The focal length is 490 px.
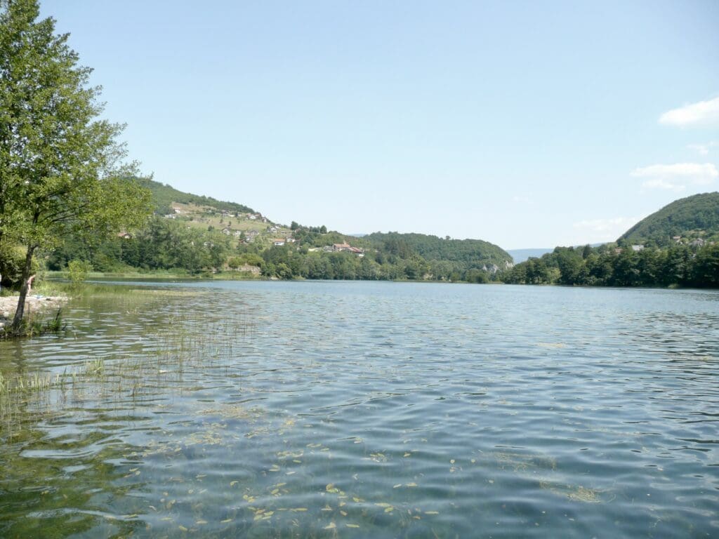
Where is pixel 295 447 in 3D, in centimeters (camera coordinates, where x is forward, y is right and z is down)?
(1120, -148, 409)

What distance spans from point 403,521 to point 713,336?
118 feet

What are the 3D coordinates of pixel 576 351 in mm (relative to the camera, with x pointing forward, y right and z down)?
(26844, 11926, 4542)

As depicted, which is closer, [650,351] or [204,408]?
[204,408]

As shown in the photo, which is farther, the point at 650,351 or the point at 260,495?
the point at 650,351

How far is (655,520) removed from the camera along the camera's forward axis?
27.0 ft

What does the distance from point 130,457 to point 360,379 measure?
9789 millimetres

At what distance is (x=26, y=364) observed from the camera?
1942 centimetres

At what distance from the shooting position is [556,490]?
9289mm

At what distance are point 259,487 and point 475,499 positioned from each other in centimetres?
394

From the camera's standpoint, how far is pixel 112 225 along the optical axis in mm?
27453

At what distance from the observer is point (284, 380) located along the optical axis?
1833 centimetres

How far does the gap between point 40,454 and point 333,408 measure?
24.0ft

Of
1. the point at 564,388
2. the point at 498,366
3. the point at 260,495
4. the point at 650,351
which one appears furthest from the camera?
the point at 650,351

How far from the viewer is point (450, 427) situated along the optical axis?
1306 centimetres

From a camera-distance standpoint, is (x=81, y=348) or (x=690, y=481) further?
(x=81, y=348)

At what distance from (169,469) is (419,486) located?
493 cm

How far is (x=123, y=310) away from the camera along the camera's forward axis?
4347cm

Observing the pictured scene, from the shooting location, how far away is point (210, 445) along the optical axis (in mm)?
11078

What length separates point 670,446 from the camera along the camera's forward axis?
12.0 m

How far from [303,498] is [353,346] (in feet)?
61.3

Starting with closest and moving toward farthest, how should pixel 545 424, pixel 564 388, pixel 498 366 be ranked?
pixel 545 424, pixel 564 388, pixel 498 366

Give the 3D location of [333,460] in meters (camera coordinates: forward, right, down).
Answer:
(10.44, -0.56, 4.10)
